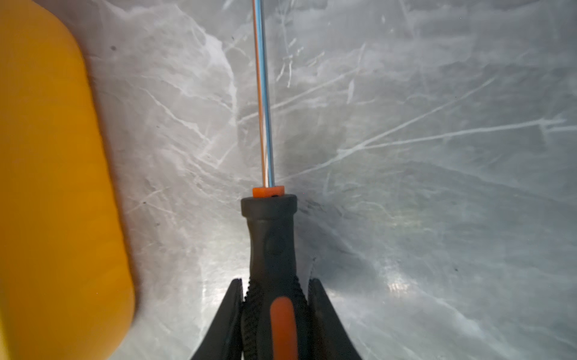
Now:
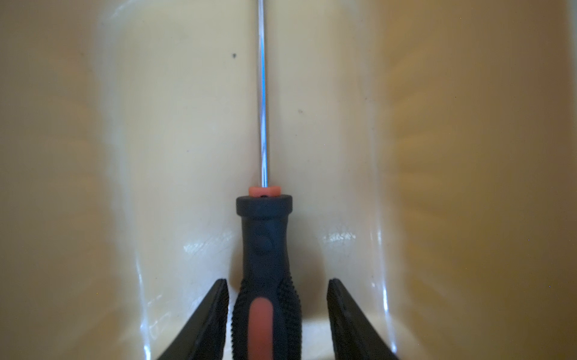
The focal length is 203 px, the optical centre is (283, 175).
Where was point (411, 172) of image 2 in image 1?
[88, 161]
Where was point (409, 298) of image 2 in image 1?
[119, 256]
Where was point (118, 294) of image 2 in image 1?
out of view
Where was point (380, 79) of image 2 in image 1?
[87, 92]
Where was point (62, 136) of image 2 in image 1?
out of view
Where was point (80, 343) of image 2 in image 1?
out of view
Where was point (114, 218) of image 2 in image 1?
out of view
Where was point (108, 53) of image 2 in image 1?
out of view
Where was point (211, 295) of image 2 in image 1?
on the gripper
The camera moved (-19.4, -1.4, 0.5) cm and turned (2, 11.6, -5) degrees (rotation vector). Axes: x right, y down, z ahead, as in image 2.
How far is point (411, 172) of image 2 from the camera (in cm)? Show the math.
Same point in image 1: (88, 161)
Lens distortion: small
Corrected for the turn = (88, 161) rotated by (-2, -11.6, 5) degrees = (-8, 142)
Disparity in x = -8 - 411 = -419 px
Pixels from centre = -8 - 283 = -291 px
Depth = (focal length * move right - pixels from centre * move ahead) / disparity = (203 * (-19.4) - (-291) * 0.5) / (-419) = (-3938.2 - (-145.5)) / (-419) = -3792.7 / (-419) = 9.1 cm
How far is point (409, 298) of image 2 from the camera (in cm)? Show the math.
Same point in image 1: (119, 256)
Lens distortion: small, but non-square pixels can throw off triangulation
Depth: about 9.9 cm
